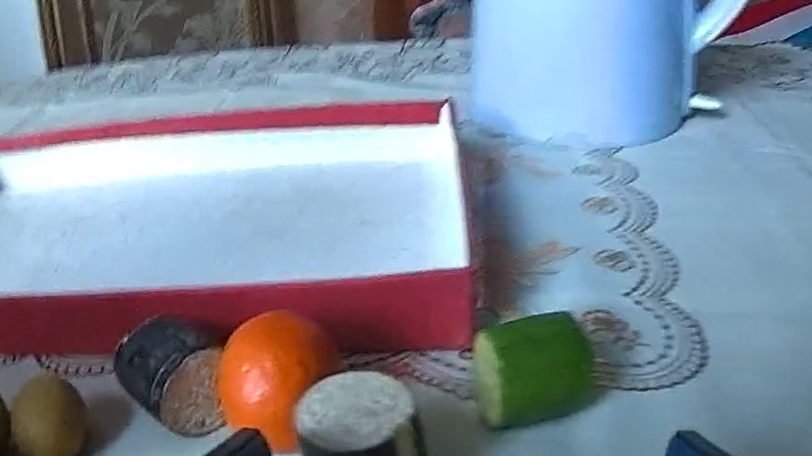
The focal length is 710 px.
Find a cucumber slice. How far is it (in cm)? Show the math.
Pixel: (533, 367)
Endpoints: (474, 378), (593, 359)
Size in the image = sqrt((593 - 474)**2 + (378 - 359)**2) = 121 px
Real size ~ 3.7 cm
Distance from the camera = focal length * real size / size in the image = 710 * 3.7 / 121 = 21.7 cm
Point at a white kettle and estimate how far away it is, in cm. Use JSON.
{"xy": [591, 30], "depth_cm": 41.9}
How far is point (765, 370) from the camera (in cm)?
24.2
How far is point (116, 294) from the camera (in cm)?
23.3
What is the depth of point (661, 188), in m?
0.380
